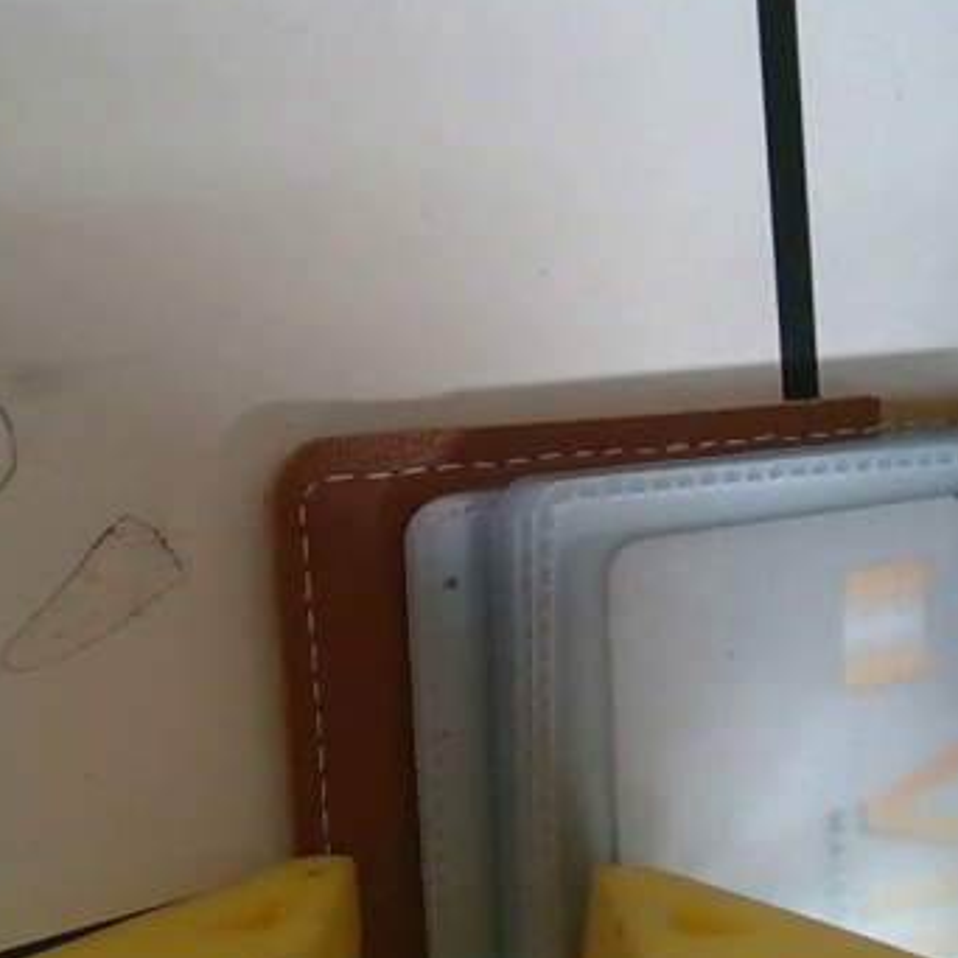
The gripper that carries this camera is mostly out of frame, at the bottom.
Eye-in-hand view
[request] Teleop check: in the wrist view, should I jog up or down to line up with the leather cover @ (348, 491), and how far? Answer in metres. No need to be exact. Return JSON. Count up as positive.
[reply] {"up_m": 0.03}
